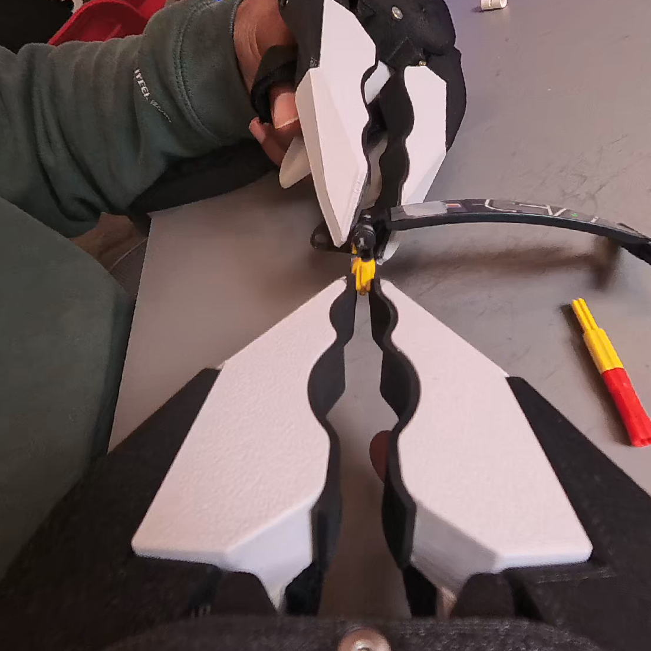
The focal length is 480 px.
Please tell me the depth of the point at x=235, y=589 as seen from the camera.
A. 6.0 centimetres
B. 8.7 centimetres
A
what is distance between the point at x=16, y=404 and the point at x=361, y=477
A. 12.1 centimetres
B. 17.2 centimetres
B
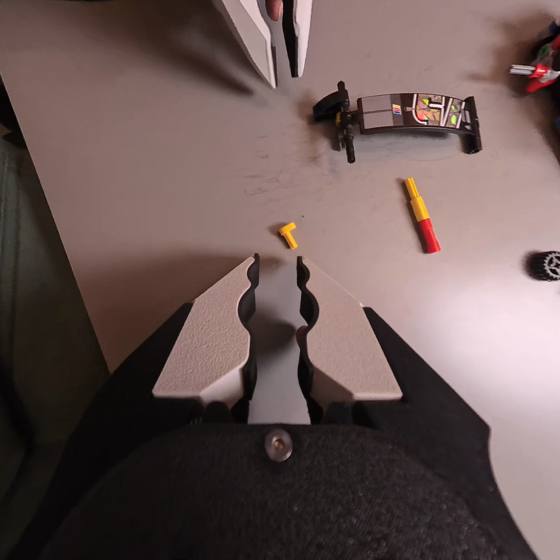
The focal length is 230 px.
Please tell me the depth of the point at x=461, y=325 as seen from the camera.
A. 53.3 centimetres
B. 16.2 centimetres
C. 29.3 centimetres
B
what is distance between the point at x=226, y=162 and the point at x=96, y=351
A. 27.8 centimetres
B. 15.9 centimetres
B
